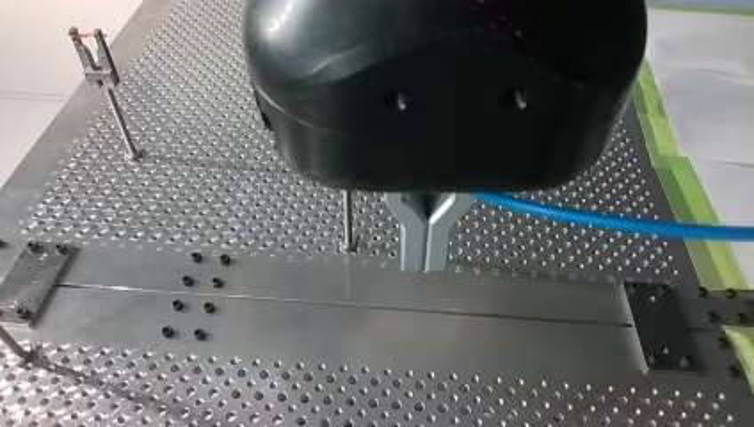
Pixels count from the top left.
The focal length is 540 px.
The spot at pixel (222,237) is 0 cm above the table.
